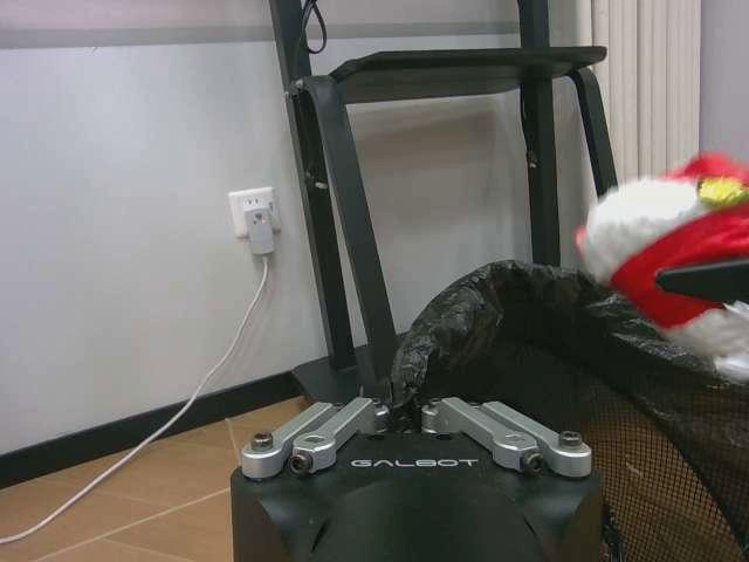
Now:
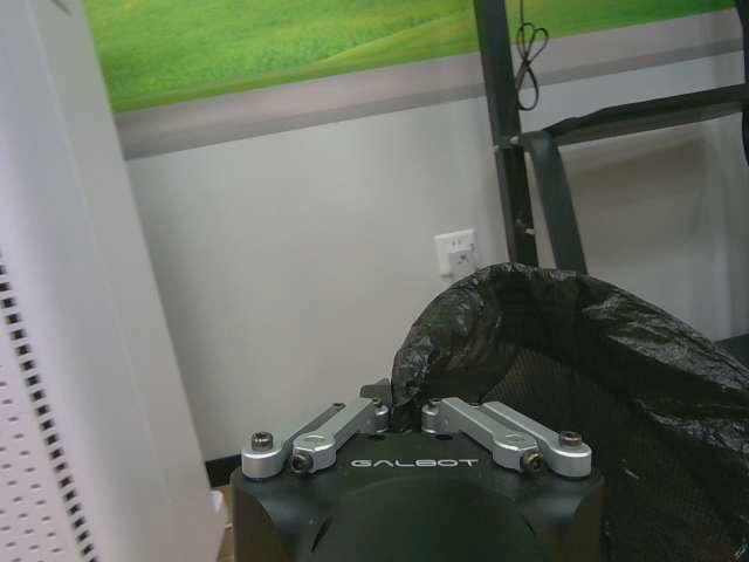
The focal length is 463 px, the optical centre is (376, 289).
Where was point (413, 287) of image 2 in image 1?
[203, 249]
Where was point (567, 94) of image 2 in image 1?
[367, 50]
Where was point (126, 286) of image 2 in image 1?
out of view
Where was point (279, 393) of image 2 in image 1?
[31, 380]
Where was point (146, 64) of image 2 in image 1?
out of view
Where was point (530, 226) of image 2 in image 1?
[321, 180]
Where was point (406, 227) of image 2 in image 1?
[192, 181]
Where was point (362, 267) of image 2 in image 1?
[138, 225]
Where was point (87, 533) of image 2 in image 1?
out of view
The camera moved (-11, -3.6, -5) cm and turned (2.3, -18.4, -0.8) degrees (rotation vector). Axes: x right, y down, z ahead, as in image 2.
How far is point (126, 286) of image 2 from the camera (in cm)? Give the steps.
Same point in image 1: out of view, so can't triangulate
Depth ≈ 55.7 cm
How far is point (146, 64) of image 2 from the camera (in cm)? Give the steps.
Same point in image 1: out of view, so can't triangulate
Depth ≈ 83.9 cm
